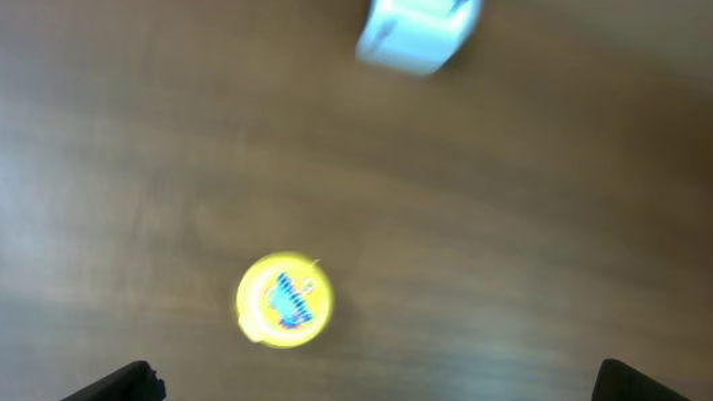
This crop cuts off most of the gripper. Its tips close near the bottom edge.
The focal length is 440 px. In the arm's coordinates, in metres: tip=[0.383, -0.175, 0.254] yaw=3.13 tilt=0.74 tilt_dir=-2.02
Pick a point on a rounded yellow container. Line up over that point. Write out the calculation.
Rounded yellow container: pixel (283, 301)
Where the gripper would land: (264, 341)
Gap right in the image ≈ 0.009 m
Gap up in the image ≈ 0.024 m
Image right, in the arm's axes = (cos(yaw), sin(yaw)) = (cos(3.13), sin(3.13)) = (-1.000, 0.012)
Image up, in the arm's axes = (-sin(yaw), cos(yaw)) = (-0.012, -1.000)
Move = gap right × image right + gap up × image up = 0.009 × (-1.000, 0.012) + 0.024 × (-0.012, -1.000) = (-0.009, -0.024) m
Goal = tip + move = (0.383, -0.175) + (-0.009, -0.024) = (0.374, -0.199) m
Distance to move = √((-0.009)² + (-0.024)²) = 0.026 m
Already lined up (within 0.02 m)? 0.026 ≥ 0.02, so no
